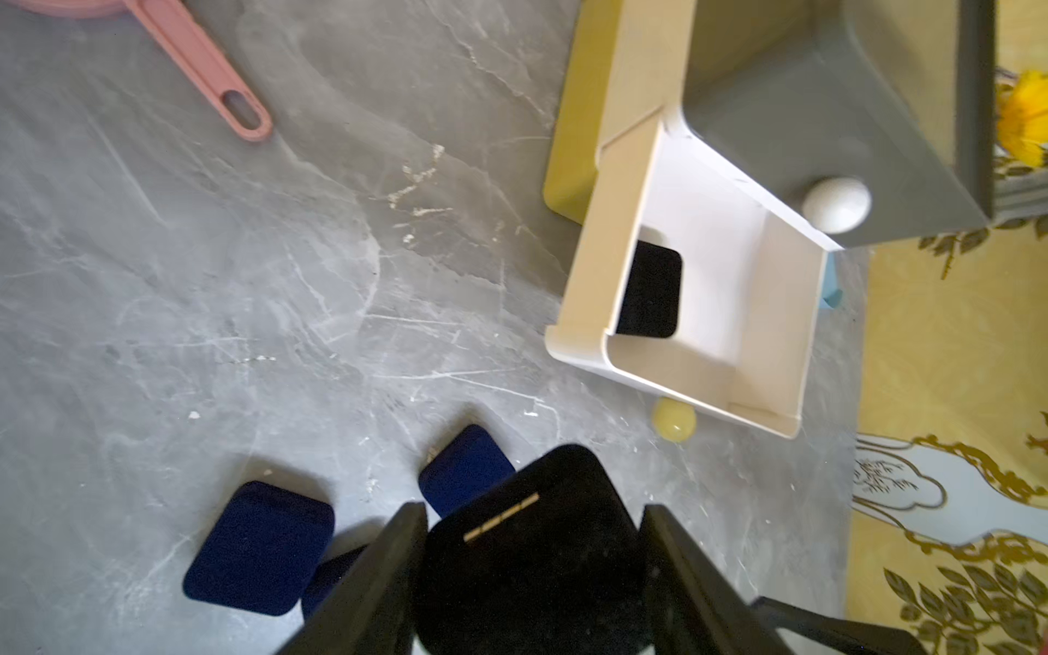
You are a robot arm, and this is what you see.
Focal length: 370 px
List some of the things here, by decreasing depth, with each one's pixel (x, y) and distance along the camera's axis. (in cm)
light blue object: [831, 295], 56.0 cm
pink plastic spatula: [170, 24], 20.7 cm

